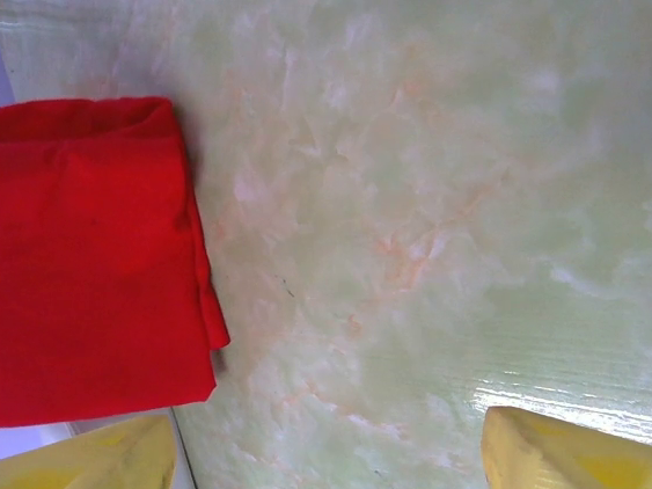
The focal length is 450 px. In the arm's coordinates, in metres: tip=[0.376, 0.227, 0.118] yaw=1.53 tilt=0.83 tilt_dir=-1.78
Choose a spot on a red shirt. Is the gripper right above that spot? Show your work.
Red shirt: pixel (63, 256)
Going straight down, the gripper lands at: (538, 294)
Error right in the image ≈ -0.242 m
Error up in the image ≈ -0.016 m (measured parallel to the ground, though from here the point appears above the landing spot)
Image right, in the arm's axes = (cos(yaw), sin(yaw)) = (cos(1.53), sin(1.53)) = (0.041, 0.999)
Image up, in the arm's axes = (-sin(yaw), cos(yaw)) = (-0.999, 0.041)
Move = error right * image right + error up * image up = -0.242 * (0.041, 0.999) + (-0.016) * (-0.999, 0.041) = (0.006, -0.242) m
Target = tip + move = (0.376, 0.227) + (0.006, -0.242) = (0.382, -0.015) m
Length of the move = sqrt(0.006^2 + (-0.242)^2) = 0.242 m
Lined up (within 0.02 m)? 0.242 >= 0.02, so no
